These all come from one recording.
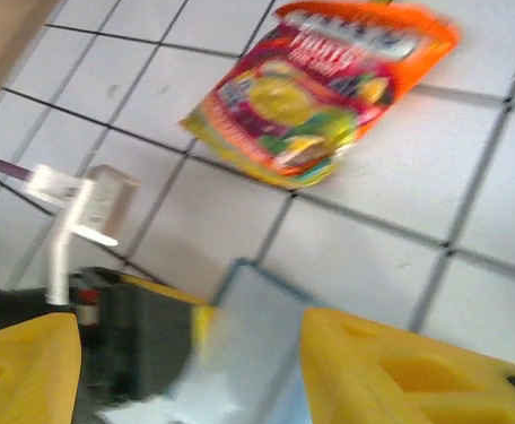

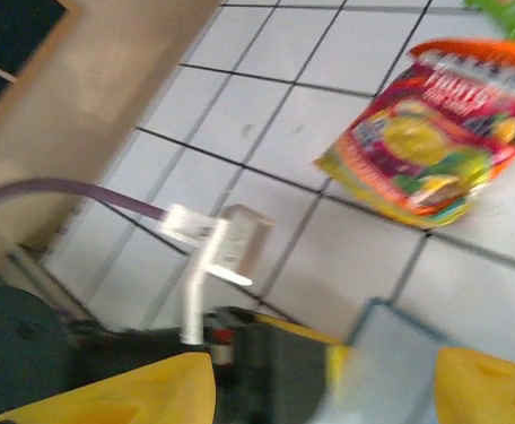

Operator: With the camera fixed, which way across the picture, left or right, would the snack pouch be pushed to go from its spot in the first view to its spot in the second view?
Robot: Right
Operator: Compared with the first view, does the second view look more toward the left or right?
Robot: Left
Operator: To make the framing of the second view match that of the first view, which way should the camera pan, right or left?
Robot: Right
